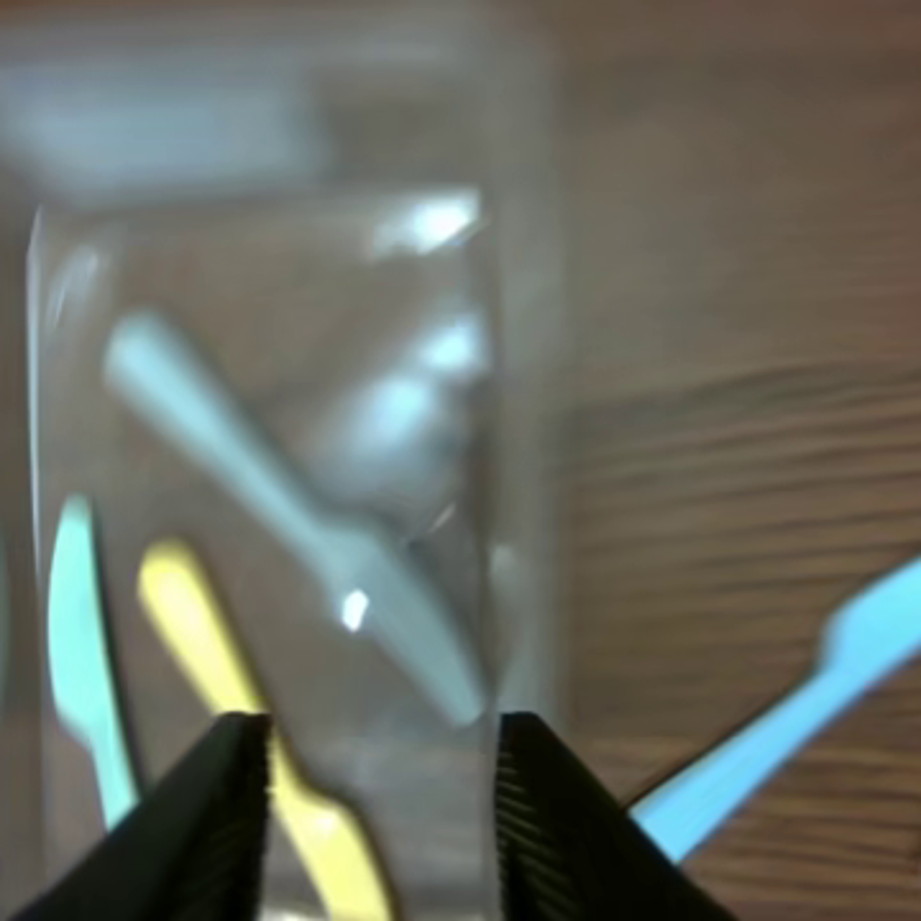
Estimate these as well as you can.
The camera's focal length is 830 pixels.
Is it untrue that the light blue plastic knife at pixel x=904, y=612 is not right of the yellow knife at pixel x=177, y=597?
yes

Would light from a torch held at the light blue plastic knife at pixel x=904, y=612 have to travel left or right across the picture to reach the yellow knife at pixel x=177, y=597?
left

